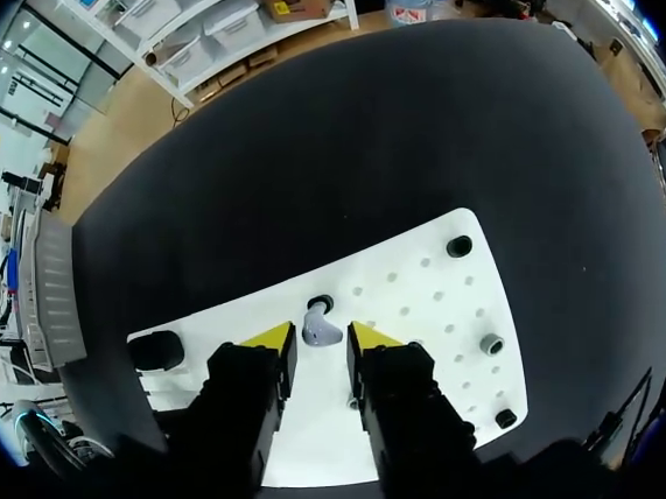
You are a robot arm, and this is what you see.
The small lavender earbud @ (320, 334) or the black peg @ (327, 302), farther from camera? I'd go with the black peg.
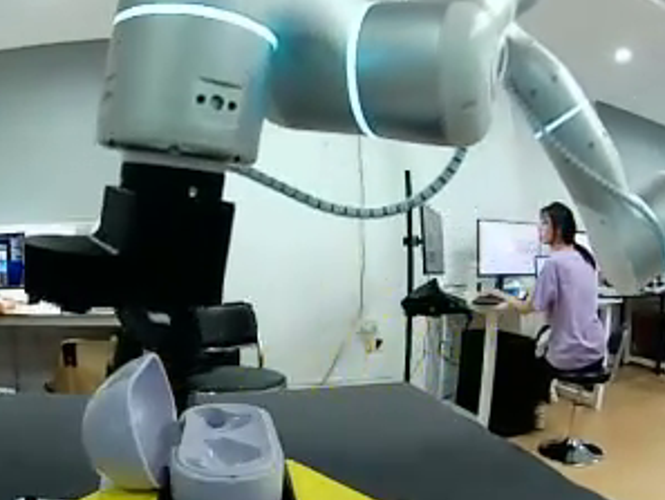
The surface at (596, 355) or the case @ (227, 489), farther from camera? I'd go with the surface at (596, 355).
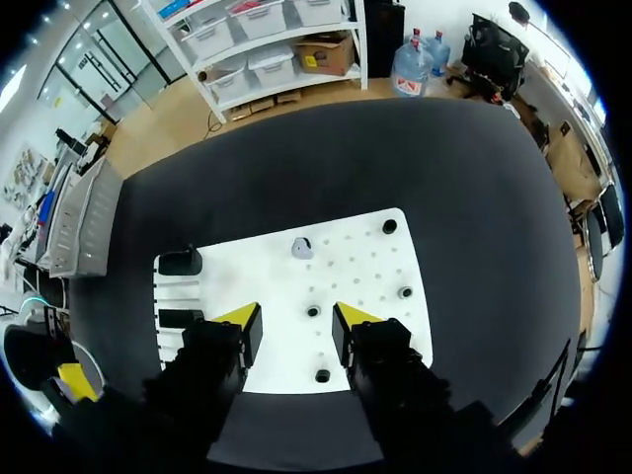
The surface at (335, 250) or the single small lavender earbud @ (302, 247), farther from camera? I'd go with the surface at (335, 250).
